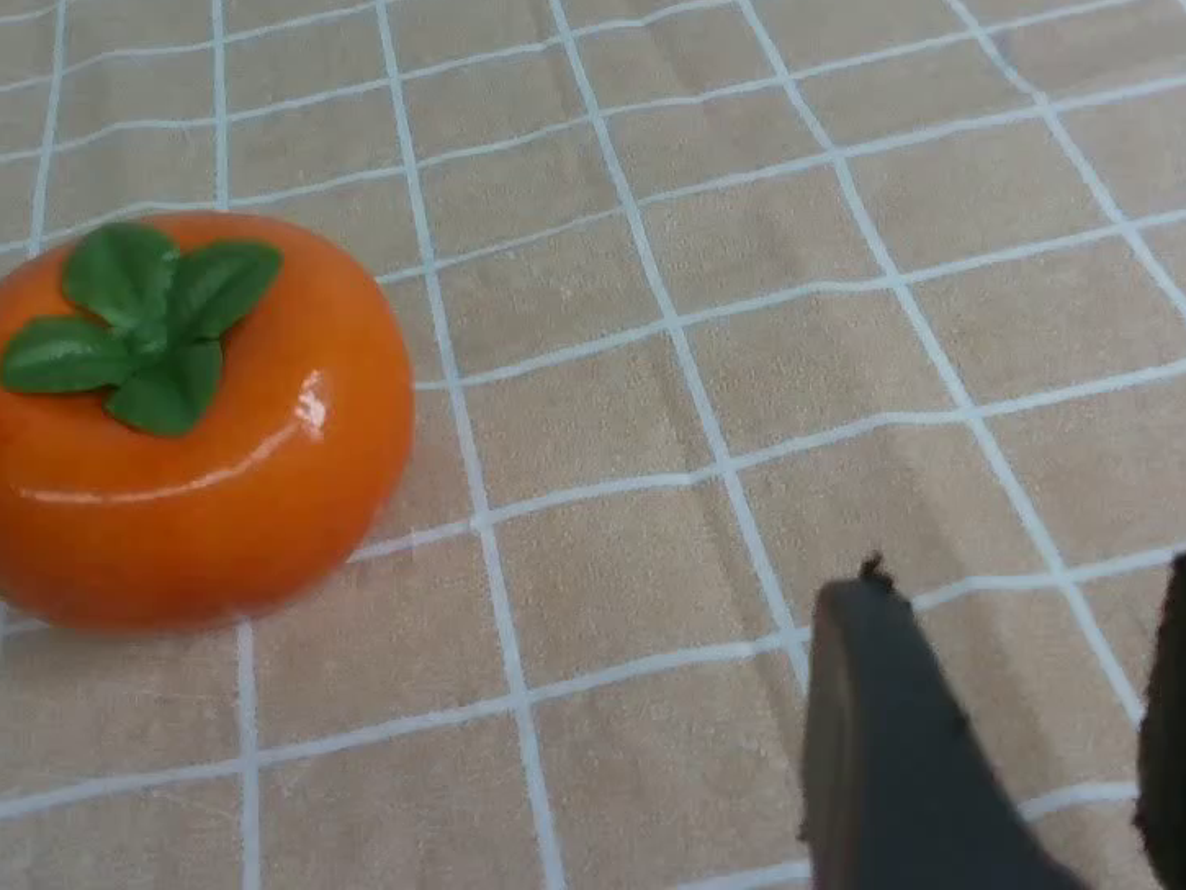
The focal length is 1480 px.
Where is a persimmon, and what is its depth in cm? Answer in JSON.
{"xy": [164, 413], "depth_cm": 24.8}
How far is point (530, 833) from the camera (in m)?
0.240
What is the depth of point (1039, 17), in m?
0.367
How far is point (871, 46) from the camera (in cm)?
37.2
